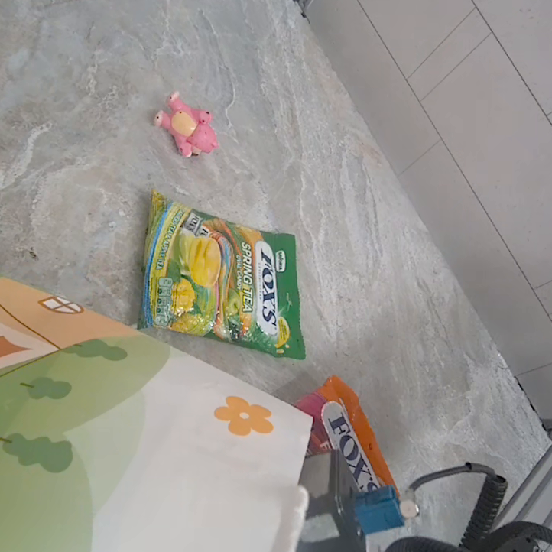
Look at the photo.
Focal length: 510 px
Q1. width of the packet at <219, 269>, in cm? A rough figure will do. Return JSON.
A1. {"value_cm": 11}

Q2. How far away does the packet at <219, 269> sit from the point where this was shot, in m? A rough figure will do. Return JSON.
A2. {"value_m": 0.49}

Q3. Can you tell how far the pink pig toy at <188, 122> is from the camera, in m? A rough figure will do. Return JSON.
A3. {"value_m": 0.53}

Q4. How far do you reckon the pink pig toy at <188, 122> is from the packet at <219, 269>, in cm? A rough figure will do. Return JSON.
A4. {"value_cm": 15}

